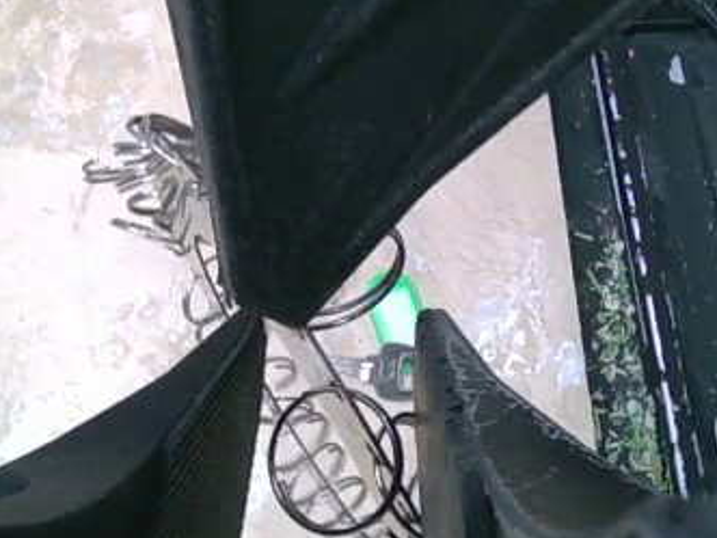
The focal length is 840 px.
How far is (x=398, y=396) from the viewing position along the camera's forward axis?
1.212ft

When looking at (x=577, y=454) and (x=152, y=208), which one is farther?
(x=152, y=208)

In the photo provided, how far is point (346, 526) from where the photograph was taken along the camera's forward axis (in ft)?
1.148

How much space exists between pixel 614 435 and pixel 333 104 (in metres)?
0.302

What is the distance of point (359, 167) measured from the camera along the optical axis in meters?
0.107

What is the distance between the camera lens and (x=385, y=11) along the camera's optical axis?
0.304ft

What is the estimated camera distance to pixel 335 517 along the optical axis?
1.152 ft

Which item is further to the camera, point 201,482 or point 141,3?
point 141,3

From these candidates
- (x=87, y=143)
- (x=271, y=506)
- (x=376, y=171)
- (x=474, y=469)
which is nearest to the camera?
(x=474, y=469)

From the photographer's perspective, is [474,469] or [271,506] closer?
[474,469]

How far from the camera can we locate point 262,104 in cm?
9.8

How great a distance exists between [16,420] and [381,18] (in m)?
0.333

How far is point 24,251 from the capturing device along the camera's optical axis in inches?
16.04

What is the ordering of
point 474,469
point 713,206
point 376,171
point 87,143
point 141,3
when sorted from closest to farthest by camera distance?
point 474,469 < point 376,171 < point 713,206 < point 87,143 < point 141,3

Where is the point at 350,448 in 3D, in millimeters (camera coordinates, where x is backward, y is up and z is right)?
(-362, -75, -3)

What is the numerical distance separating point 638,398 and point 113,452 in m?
0.320

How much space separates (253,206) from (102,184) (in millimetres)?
336

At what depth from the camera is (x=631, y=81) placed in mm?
426

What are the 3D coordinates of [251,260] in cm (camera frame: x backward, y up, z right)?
(-11.2, 0.1, -1.4)

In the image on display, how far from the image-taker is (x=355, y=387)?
0.372 meters

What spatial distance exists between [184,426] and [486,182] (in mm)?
332

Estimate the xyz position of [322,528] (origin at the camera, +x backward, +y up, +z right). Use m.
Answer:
(-0.350, -0.104, -0.014)
